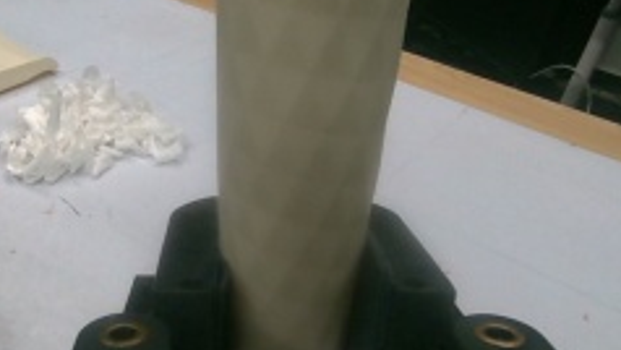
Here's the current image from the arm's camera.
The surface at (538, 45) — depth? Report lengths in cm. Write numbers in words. one hundred seventy-eight centimetres
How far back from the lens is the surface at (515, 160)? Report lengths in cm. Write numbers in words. forty-two centimetres
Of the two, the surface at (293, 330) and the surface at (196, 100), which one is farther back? the surface at (196, 100)
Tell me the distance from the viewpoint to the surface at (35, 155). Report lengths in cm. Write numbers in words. thirty-six centimetres
